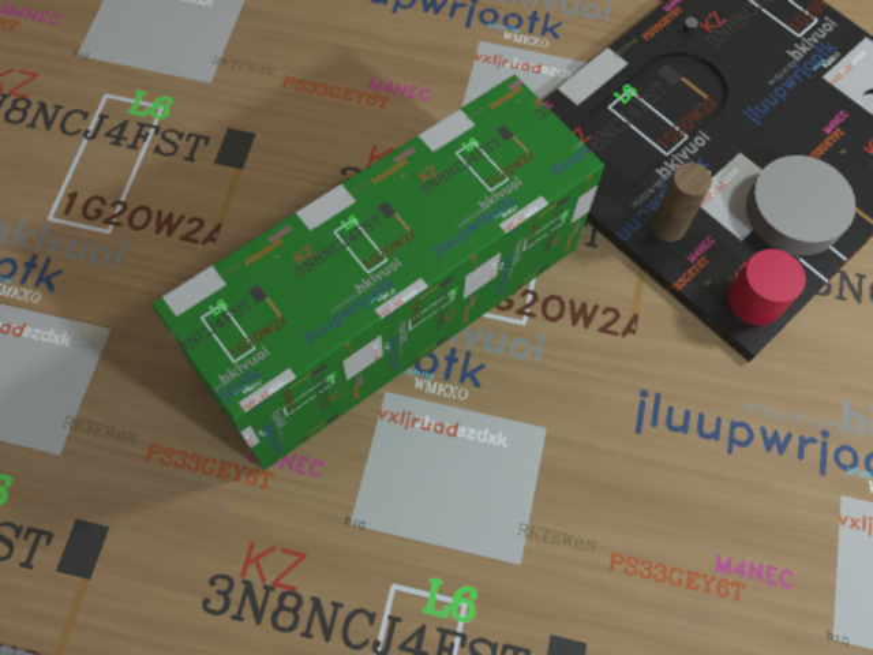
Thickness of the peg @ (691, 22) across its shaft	0.008 m
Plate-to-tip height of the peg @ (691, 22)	0.006 m
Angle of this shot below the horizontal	67°
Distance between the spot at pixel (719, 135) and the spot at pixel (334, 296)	0.261 m
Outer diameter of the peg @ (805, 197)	0.054 m
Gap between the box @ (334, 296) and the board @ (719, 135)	0.011 m
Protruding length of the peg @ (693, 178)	0.048 m
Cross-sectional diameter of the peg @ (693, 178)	0.019 m
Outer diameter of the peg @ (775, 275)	0.029 m
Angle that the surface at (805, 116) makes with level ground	0°
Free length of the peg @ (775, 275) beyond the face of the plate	0.029 m
